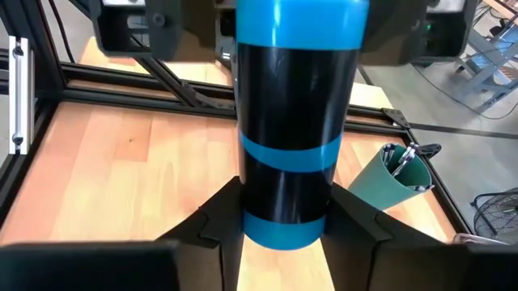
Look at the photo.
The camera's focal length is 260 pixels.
end effector tip to the bottle @ column 295, row 113 distance: 2 in.
